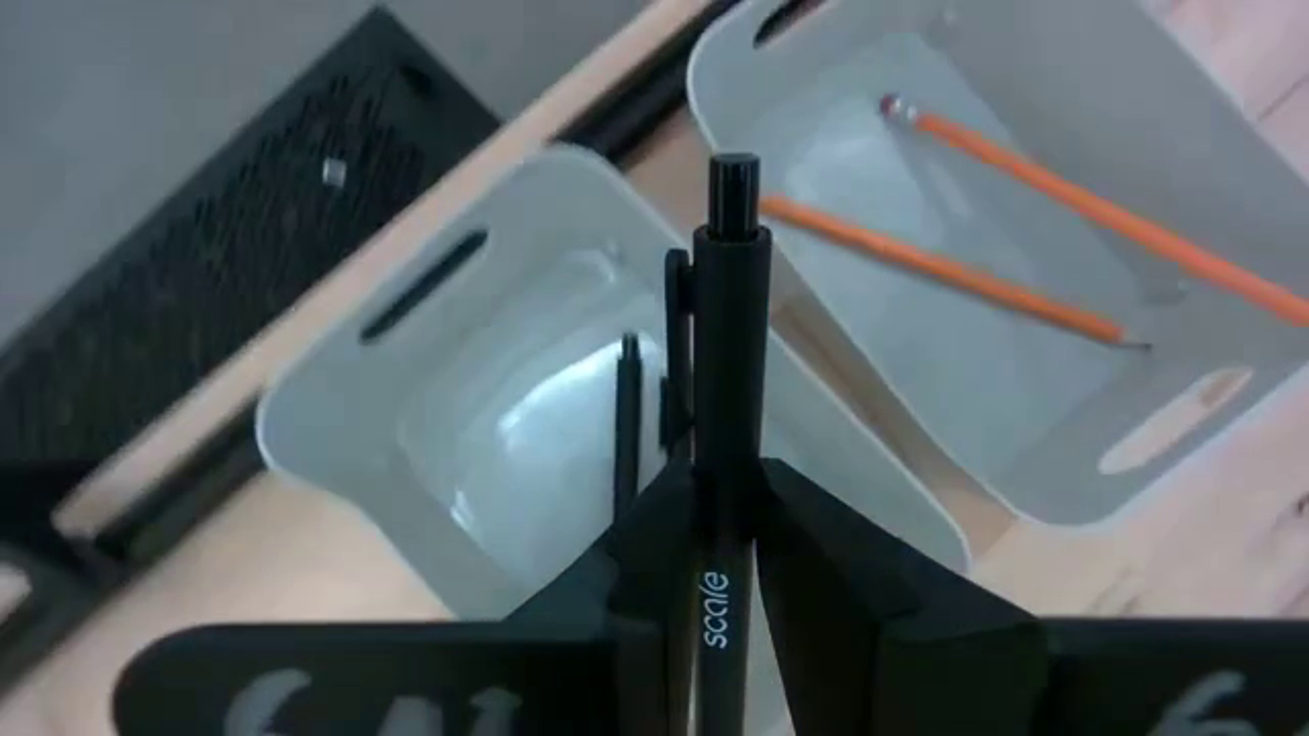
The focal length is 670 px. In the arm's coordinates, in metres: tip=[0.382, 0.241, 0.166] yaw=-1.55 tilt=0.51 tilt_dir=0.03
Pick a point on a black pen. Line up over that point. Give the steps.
Black pen: at (720, 348)
Spot straight below the gripper: (722, 491)
Gap right in the image ≈ -0.002 m
Gap up in the image ≈ 0.020 m
Image right, in the arm's axes = (cos(yaw), sin(yaw)) = (cos(-1.55), sin(-1.55)) = (0.021, -1.000)
Image up, in the arm's axes = (-sin(yaw), cos(yaw)) = (1.000, 0.021)
Move = gap right · image right + gap up · image up = -0.002 · (0.021, -1.000) + 0.020 · (1.000, 0.021) = (0.020, 0.002) m
New position = tip + move = (0.382, 0.241) + (0.020, 0.002) = (0.402, 0.243) m
Length of the move = √(0.020² + 0.002²) = 0.02010 m
Lined up to begin with (within 0.02 m)? 0.02010 ≥ 0.02, so no
